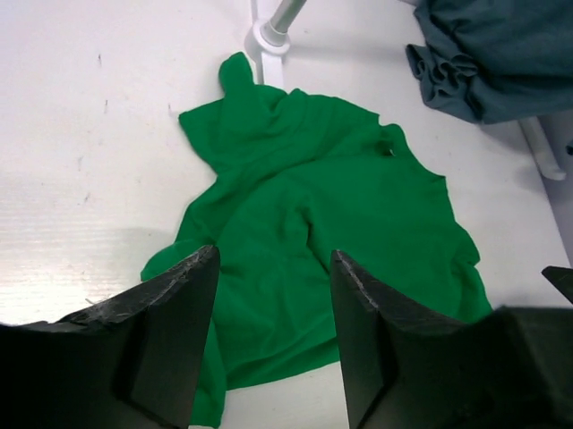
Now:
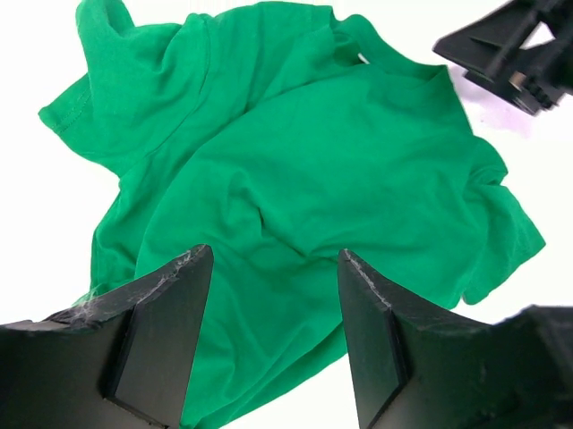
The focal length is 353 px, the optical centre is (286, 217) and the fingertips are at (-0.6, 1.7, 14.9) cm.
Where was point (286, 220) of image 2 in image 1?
[327, 240]
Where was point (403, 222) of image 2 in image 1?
[404, 271]
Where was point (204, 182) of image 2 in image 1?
[281, 194]
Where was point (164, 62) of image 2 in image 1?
[276, 110]
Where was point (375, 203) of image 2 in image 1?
[387, 250]
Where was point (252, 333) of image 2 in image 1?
[291, 308]
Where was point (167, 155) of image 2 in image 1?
[256, 169]
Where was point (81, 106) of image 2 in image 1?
[206, 119]
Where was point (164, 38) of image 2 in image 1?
[277, 97]
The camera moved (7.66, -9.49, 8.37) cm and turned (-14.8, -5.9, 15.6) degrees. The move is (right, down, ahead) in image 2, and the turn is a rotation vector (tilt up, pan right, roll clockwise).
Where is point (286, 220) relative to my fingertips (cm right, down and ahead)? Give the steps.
Same point in image 1: (327, 240)
Lens distortion: small
Corrected for the turn = (327, 240) rotated by (14.8, 5.9, -15.6) degrees = (358, 131)
Disparity in y = 131 − 220 = -89 px
Pixels from centre = 131 − 217 = -86 px
Depth = (focal length × move down − pixels from centre × move ahead) ÷ disparity = (353 × (-9.49) − (-86) × 8.37) ÷ (-89) = (-3349.97 − (-719.82)) ÷ (-89) = -2630.15 ÷ (-89) = 29.6 cm
Right of the camera = (x − centre x) × depth ÷ focal length = (286 − 286) × 29.6 ÷ 353 = 0.0 cm
Down from the camera = (y − centre y) × depth ÷ focal length = (220 − 217) × 29.6 ÷ 353 = 0.3 cm
Offset = (right, down, depth) − fingertips = (0.0, 0.3, 29.6) − (-0.6, 1.7, 14.9) = (0.6, -1.4, 14.7) cm
Between the fingers? no
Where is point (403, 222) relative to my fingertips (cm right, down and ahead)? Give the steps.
Same point in image 1: (404, 271)
Lens distortion: small
Corrected for the turn = (404, 271) rotated by (14.8, 5.9, -15.6) degrees = (445, 140)
Disparity in y = 140 − 222 = -82 px
Pixels from centre = 140 − 217 = -77 px
Depth = (focal length × move down − pixels from centre × move ahead) ÷ disparity = (353 × (-9.49) − (-77) × 8.37) ÷ (-82) = (-3349.97 − (-644.49)) ÷ (-82) = -2705.48 ÷ (-82) = 33.0 cm
Right of the camera = (x − centre x) × depth ÷ focal length = (403 − 286) × 33.0 ÷ 353 = 10.9 cm
Down from the camera = (y − centre y) × depth ÷ focal length = (222 − 217) × 33.0 ÷ 353 = 0.5 cm
Offset = (right, down, depth) − fingertips = (10.9, 0.5, 33.0) − (-0.6, 1.7, 14.9) = (11.5, -1.2, 18.1) cm
Between the fingers? no
